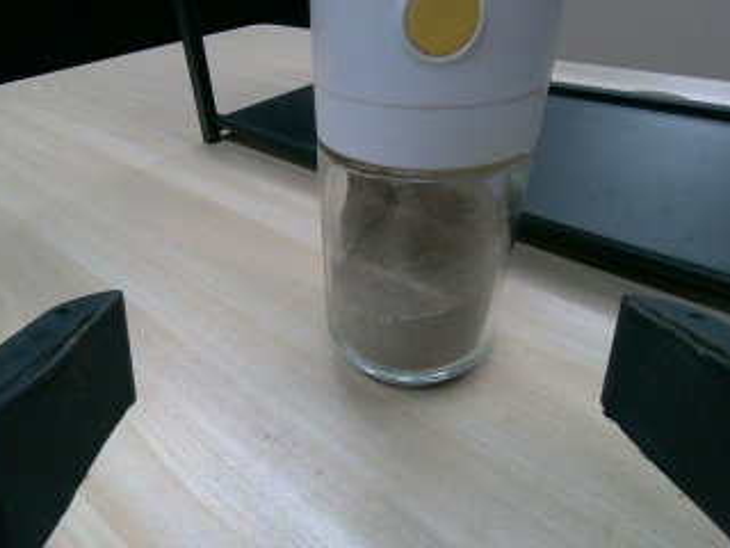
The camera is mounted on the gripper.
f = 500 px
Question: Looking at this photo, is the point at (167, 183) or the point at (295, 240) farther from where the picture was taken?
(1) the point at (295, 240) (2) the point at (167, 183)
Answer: (2) the point at (167, 183)

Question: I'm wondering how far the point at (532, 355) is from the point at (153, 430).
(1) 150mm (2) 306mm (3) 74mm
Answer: (1) 150mm

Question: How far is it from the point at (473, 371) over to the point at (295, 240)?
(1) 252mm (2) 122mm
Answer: (2) 122mm

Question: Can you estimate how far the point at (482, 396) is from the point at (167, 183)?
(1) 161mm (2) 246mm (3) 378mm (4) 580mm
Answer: (2) 246mm

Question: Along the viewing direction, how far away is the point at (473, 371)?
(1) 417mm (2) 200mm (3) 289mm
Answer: (2) 200mm

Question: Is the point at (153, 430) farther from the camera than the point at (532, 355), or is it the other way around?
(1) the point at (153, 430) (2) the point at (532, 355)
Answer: (2) the point at (532, 355)

